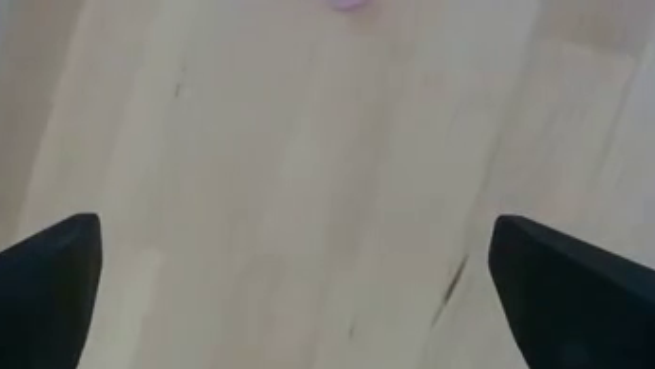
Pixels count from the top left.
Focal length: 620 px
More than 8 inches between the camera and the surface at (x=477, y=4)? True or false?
True.
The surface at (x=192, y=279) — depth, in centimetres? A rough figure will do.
It's 33 centimetres away.
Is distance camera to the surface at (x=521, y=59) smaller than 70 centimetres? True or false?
True.
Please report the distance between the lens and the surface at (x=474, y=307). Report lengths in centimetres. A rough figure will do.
It's about 30 centimetres away.
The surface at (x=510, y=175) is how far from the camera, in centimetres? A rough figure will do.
I'd say 30 centimetres.
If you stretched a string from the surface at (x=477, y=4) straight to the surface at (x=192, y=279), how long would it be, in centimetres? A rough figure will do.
Around 20 centimetres.
